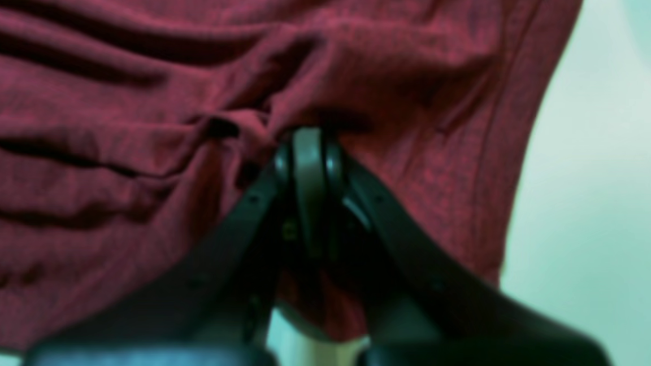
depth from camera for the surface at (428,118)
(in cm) Approximately 13 centimeters.
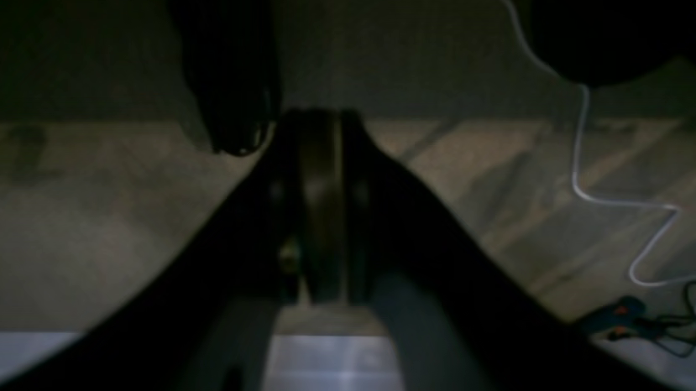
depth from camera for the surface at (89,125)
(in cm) Approximately 64 centimeters.
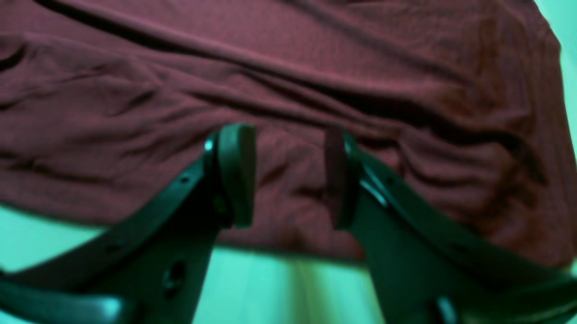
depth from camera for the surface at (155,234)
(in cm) Approximately 6 centimeters.
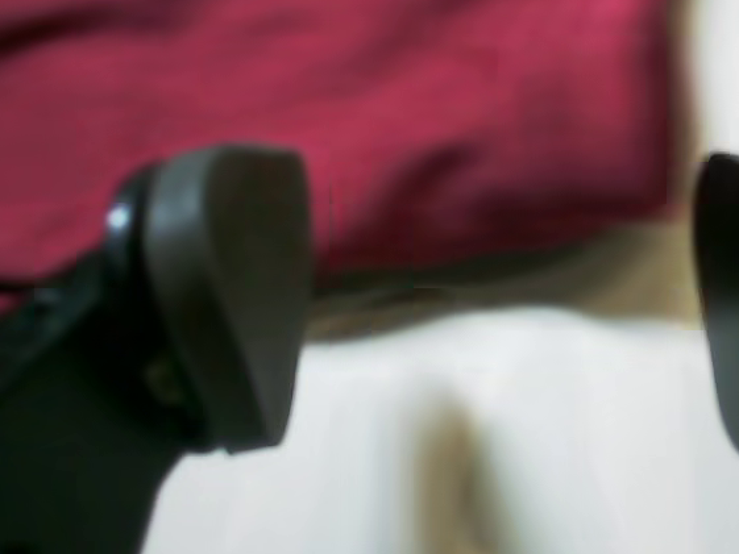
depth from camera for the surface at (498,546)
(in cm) Approximately 14 centimeters.
